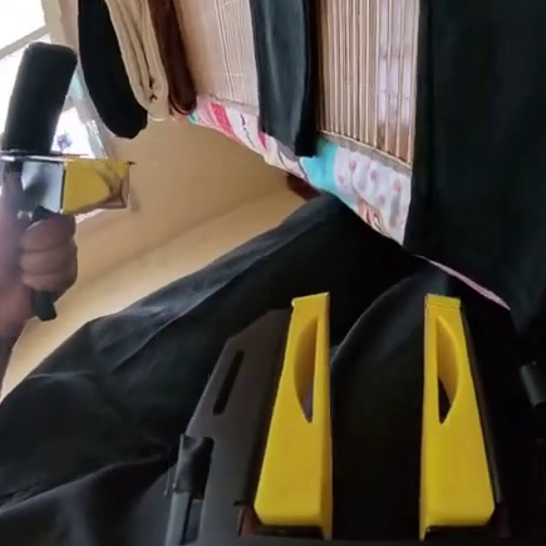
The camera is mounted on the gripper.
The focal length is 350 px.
- camera range to the spot at pixel x=221, y=473: 68 millimetres.
- depth at the spot at pixel x=308, y=510: 57 millimetres.
- camera depth of the spot at pixel x=256, y=389: 86 millimetres.
- the spot at pixel x=286, y=461 depth (from camera): 67 millimetres.
- lens-to-spot at pixel x=124, y=88 distance: 681 millimetres.
